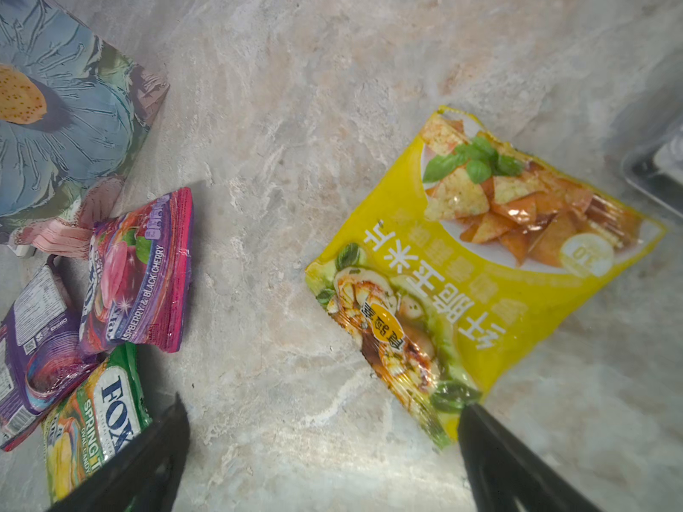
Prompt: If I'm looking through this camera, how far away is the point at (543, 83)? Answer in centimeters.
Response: 18.3 centimetres

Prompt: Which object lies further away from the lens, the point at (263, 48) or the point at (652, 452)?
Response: The point at (263, 48)

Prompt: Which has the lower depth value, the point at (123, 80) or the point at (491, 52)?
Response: The point at (491, 52)

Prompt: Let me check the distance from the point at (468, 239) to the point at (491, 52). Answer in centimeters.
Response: 12.3 centimetres

